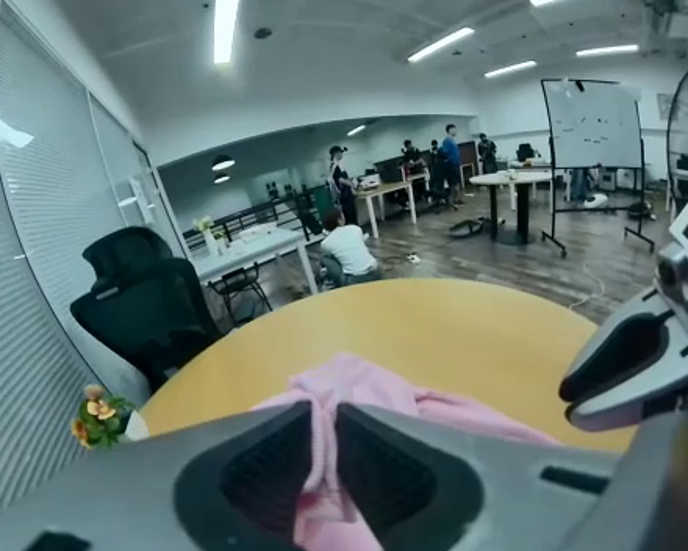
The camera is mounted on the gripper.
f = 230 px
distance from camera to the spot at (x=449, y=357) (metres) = 0.38
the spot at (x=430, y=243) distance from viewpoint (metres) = 3.01
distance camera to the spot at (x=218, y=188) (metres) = 4.12
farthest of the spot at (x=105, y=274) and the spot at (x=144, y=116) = spot at (x=144, y=116)
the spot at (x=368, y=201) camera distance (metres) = 3.56
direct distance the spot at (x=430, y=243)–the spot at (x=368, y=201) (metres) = 1.18
